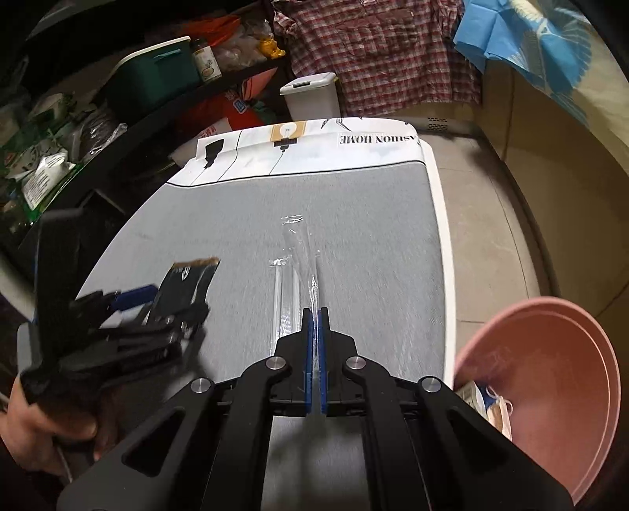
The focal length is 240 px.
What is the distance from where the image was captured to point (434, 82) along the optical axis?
696mm

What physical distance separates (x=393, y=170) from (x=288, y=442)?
26.4cm

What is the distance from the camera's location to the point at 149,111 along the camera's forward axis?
1.221 ft

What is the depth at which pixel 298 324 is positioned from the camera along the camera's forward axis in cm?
16.4

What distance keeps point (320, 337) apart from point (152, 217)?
0.36 m

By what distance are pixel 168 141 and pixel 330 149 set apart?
0.51 meters

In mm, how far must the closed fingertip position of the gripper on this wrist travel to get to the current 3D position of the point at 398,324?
52

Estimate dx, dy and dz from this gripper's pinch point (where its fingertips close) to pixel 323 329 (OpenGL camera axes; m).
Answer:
(0.003, 0.006, 0.027)

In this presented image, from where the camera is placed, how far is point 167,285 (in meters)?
0.22

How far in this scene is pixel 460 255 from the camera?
1.712 feet

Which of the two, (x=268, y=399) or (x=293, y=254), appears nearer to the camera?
(x=268, y=399)

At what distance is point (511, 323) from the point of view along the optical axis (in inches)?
6.40

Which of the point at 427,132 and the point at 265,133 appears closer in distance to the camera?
the point at 265,133

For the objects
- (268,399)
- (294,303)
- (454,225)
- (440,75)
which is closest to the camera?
(268,399)

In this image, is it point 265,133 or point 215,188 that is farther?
point 265,133

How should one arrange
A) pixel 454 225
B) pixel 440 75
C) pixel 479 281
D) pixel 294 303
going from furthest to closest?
pixel 440 75, pixel 454 225, pixel 479 281, pixel 294 303

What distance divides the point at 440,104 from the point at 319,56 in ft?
1.82

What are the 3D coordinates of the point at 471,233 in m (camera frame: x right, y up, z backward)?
(0.424, 0.067, -0.553)

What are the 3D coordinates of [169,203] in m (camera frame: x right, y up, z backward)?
(-0.238, 0.089, -0.339)

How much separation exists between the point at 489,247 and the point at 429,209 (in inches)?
18.70

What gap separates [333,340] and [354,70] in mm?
1061

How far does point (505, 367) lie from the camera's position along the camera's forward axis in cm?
22.2

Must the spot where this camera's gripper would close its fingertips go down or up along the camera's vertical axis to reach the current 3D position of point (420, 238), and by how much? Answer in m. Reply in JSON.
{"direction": "up", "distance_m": 0.052}

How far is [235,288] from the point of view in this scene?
0.20 m

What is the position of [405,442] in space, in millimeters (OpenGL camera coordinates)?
(22, -45, -43)

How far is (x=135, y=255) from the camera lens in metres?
0.27

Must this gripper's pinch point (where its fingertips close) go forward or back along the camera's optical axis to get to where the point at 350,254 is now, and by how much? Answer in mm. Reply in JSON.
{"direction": "forward", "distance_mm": 59}
